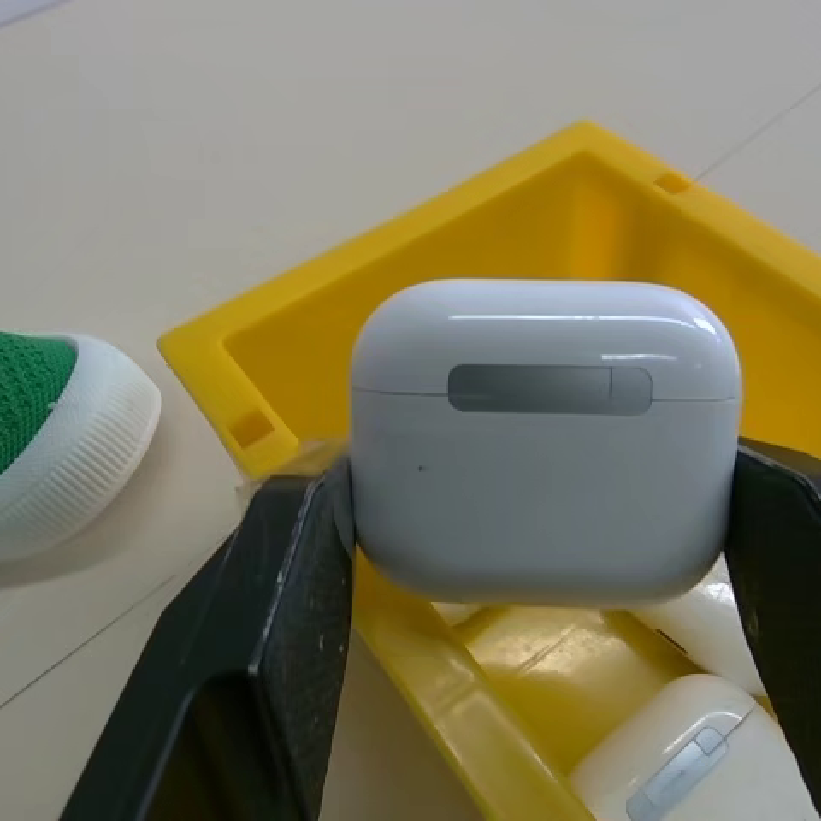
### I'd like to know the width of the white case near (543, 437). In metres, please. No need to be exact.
Roughly 0.05 m

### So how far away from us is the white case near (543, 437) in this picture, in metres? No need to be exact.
Roughly 0.08 m

